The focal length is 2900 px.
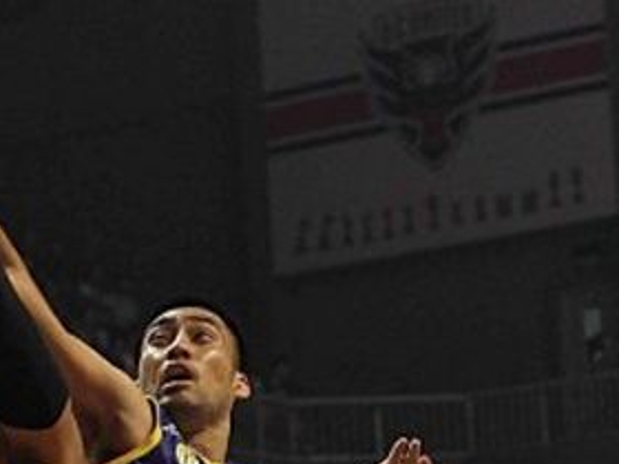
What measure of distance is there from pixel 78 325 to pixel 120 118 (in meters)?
4.53

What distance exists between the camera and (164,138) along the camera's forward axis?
29087mm

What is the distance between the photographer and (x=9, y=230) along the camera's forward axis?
27.4m

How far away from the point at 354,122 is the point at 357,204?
78 centimetres

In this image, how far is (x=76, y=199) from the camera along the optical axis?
94.8 ft

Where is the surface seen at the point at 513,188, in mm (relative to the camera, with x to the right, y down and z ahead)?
(1883, -396, 26917)

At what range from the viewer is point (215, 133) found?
28.9m

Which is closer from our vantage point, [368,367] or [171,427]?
[171,427]

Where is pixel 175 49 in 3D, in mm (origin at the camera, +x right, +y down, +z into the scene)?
(-1337, -1823, 28996)

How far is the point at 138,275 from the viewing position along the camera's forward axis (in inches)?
1116

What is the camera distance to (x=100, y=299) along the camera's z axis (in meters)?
26.2

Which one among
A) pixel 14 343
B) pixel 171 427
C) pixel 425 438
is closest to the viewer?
pixel 14 343

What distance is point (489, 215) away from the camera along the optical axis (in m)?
27.1

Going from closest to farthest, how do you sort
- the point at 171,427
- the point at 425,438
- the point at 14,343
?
1. the point at 14,343
2. the point at 171,427
3. the point at 425,438

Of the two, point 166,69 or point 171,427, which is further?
point 166,69

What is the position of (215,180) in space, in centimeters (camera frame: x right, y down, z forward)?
(-93, -52, 2879)

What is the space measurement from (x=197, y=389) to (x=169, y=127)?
23.1 metres

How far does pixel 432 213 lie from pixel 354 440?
3133mm

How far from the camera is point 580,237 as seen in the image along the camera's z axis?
26.8 meters

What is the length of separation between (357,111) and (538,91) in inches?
74.2

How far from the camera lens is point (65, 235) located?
93.2ft

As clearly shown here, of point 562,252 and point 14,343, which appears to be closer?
point 14,343

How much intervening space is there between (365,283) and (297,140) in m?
1.54
